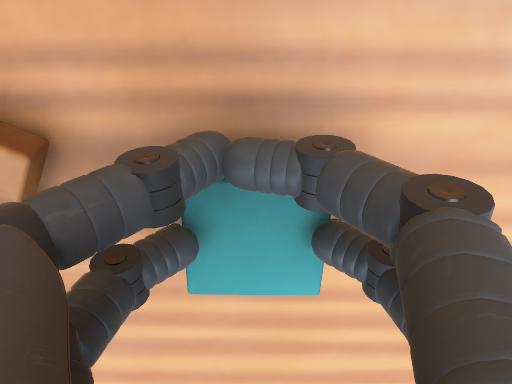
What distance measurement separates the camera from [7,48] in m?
0.137

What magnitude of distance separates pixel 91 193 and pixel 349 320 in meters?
0.161

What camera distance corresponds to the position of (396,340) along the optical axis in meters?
0.215

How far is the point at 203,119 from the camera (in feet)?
0.496

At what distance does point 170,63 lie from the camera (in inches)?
5.54

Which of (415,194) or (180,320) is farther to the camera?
(180,320)

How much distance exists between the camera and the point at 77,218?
83mm

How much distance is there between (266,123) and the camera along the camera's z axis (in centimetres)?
15.2

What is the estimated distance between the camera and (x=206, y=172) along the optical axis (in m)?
0.109

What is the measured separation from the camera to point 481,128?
0.506 ft

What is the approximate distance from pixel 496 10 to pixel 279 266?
0.385 feet

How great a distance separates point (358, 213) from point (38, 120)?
12.6cm

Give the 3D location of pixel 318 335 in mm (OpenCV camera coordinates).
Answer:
(33, 77, 212)

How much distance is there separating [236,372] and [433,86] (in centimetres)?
18.1

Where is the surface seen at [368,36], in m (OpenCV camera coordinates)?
(0.039, -0.054, 0.137)

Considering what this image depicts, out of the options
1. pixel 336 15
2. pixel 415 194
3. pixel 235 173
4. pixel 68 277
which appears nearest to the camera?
pixel 415 194

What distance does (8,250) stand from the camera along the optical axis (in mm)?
67

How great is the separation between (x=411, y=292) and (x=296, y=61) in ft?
0.327

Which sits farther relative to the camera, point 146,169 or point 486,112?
point 486,112

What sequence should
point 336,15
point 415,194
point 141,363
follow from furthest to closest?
point 141,363
point 336,15
point 415,194

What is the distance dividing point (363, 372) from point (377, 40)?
0.182 meters

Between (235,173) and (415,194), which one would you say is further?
(235,173)

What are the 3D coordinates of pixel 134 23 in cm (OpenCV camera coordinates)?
(-4.1, -5.7, 13.4)
